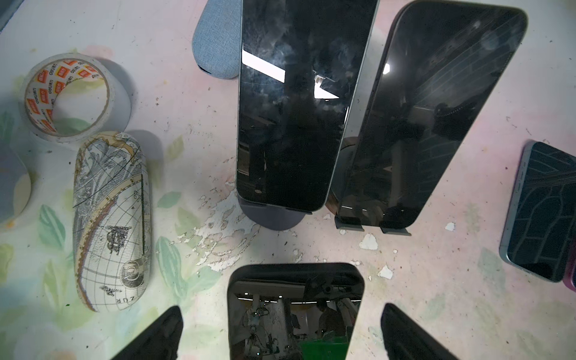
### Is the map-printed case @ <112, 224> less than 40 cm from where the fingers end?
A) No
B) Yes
B

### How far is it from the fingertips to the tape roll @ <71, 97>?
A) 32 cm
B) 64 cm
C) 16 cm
A

